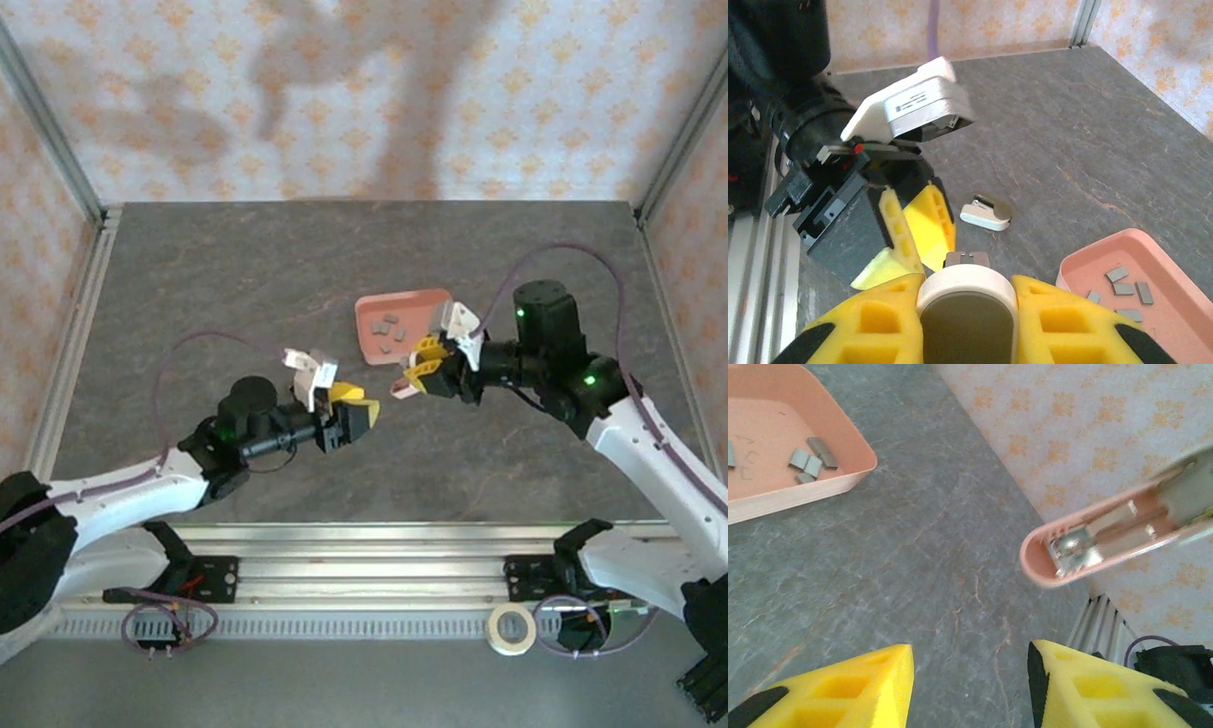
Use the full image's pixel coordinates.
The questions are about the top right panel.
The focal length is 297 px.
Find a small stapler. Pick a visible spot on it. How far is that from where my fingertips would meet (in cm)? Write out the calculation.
Where the fingertips would meet: pixel (974, 291), depth ≈ 9.3 cm
Small stapler: pixel (967, 302), depth ≈ 7.1 cm
Ahead = object depth − fingertip depth = 7.1 − 9.3 = -2.2 cm
Right of the fingertips ≈ -0.2 cm
Down from the fingertips ≈ -0.5 cm
Straight-line distance = √(ahead² + right² + down²) = √((-2.2)² + (-0.2)² + (-0.5)²) = 2.3 cm
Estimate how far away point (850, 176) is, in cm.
16.3
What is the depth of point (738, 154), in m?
0.401
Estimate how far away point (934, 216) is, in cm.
21.7
